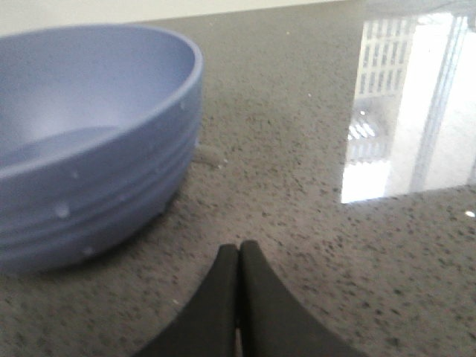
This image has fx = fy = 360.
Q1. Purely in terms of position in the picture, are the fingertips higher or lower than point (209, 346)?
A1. higher

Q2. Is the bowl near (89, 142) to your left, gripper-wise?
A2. yep

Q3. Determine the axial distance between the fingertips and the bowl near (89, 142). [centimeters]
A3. 1.0

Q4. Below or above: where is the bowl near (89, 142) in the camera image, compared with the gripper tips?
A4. above

